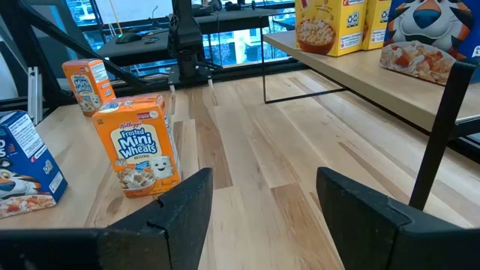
Looking through the wrist camera, the vertical separation between the gripper's forward line and the blue cereal box at pixel (32, 180) is 9.8 cm down.
The lateral move that lines the hand up with the blue cereal box at pixel (32, 180) is 26.9 cm to the left.
Along the gripper's pointing direction, the blue cereal box at pixel (32, 180) lies ahead of the fingertips by 15.8 cm.
